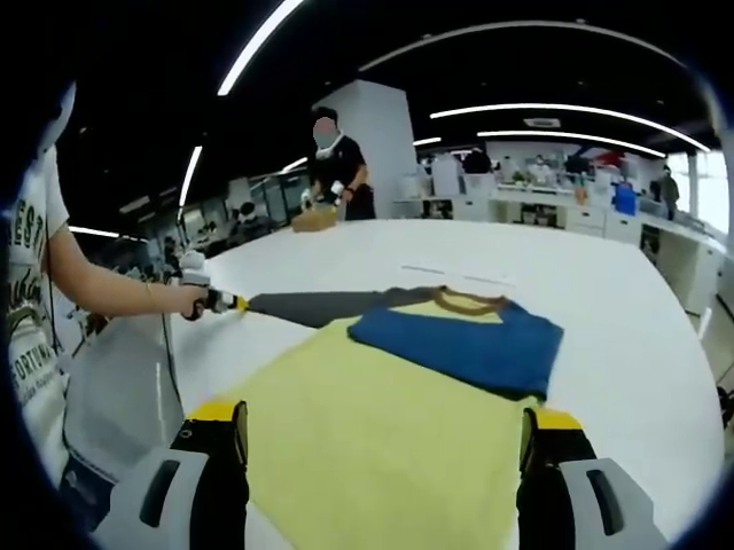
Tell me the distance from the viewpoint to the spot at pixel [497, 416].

7.8 in

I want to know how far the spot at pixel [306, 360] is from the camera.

12.9 in

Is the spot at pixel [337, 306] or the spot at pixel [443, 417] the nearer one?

The spot at pixel [443, 417]

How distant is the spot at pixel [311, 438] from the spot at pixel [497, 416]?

7.4 in

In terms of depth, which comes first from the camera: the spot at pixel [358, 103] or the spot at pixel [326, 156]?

The spot at pixel [326, 156]

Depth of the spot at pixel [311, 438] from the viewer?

8.3 in

